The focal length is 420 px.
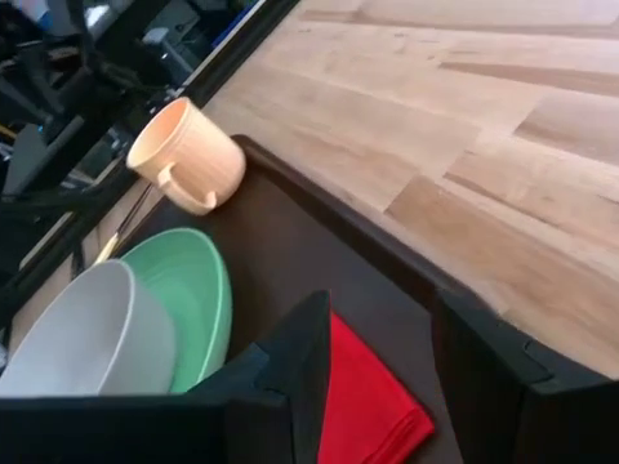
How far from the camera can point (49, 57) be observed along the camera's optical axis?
0.491 meters

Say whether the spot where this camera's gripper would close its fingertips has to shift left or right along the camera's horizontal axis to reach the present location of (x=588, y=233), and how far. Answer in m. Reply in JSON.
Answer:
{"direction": "right", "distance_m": 0.123}

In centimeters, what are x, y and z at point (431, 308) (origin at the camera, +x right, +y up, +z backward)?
(6.8, -4.2, -22.6)

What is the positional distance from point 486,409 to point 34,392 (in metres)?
0.408

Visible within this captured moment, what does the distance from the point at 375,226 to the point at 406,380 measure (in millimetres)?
99

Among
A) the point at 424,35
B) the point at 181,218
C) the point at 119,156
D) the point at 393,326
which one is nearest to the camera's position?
the point at 393,326

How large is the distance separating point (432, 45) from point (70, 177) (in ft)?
2.806

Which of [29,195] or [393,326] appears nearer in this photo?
[393,326]

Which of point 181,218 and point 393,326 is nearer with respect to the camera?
point 393,326

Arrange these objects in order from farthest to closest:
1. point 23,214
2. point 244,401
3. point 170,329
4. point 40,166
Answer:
point 40,166 > point 23,214 > point 170,329 > point 244,401

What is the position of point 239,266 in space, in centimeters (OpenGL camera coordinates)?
(-6.0, -3.0, -37.1)

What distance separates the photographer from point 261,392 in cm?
5.8

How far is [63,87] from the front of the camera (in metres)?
0.576

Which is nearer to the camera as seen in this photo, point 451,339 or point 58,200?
point 451,339

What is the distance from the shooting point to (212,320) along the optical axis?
337mm

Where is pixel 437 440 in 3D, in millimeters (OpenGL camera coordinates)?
(61, -99, -193)

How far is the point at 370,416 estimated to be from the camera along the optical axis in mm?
210

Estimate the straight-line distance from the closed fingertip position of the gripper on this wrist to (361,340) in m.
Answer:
0.149

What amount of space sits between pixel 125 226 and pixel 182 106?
0.236 m

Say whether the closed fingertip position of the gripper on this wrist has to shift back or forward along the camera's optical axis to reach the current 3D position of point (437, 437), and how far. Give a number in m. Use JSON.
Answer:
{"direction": "forward", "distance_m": 0.085}

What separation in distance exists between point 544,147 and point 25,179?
3.269 feet

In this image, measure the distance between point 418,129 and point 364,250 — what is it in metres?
0.113

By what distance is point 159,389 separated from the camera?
307 millimetres

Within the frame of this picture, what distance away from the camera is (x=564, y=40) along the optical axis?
0.912 ft

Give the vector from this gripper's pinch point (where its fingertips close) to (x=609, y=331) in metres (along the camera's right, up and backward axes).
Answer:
(0.113, -0.025, -0.065)

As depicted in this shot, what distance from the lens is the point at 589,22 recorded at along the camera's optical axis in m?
0.272

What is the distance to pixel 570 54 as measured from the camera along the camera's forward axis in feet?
0.879
